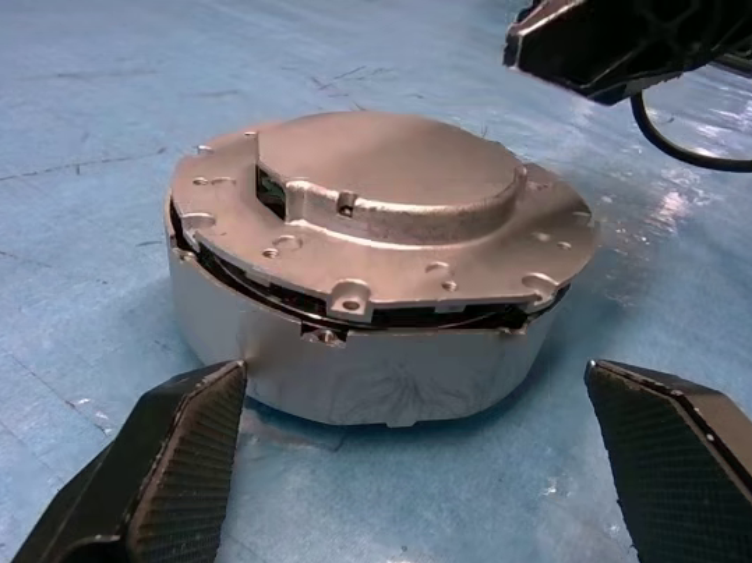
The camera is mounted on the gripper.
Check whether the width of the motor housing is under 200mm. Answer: yep
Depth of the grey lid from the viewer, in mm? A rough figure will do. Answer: 104mm
